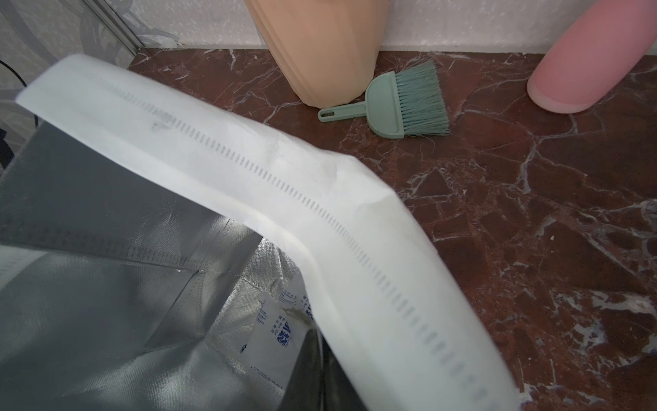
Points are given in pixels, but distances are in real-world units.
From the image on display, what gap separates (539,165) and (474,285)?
17.6 centimetres

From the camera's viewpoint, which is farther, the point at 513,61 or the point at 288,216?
the point at 513,61

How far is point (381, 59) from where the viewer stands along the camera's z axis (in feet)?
1.364

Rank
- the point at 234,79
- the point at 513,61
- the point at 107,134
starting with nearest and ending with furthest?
the point at 107,134, the point at 513,61, the point at 234,79

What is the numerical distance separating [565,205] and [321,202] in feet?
1.157

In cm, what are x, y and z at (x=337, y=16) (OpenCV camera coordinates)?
(1.8, -19.5, 25.4)

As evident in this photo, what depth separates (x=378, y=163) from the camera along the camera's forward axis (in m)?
0.347

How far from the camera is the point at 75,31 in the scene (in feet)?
1.712

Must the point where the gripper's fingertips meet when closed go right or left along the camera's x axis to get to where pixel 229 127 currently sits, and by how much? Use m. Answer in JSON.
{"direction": "left", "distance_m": 0.036}

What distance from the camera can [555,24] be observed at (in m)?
0.356

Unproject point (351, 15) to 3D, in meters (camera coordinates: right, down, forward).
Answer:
(0.034, -0.200, 0.258)

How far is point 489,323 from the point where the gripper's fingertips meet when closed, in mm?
255

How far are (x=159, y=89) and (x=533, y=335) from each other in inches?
14.49

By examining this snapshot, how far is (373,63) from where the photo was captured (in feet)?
1.176

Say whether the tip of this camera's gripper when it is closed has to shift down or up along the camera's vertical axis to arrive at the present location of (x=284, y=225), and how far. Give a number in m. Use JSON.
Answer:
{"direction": "up", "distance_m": 0.044}

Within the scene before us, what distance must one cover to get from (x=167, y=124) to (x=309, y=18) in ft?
0.772

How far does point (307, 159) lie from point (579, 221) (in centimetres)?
36.0

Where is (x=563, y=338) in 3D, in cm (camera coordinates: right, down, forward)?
(25.1, 12.7, 23.8)

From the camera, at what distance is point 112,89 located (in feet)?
0.285

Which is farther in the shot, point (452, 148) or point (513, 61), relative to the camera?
point (513, 61)

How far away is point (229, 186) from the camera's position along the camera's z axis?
0.087 meters

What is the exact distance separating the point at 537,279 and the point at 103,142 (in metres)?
0.381

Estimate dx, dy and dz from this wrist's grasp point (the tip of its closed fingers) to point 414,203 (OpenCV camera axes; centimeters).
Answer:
(12.7, -5.5, 22.1)

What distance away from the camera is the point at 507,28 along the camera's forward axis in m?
0.378

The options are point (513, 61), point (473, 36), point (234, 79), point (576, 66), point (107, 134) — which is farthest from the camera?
point (234, 79)

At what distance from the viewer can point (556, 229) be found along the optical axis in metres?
0.273
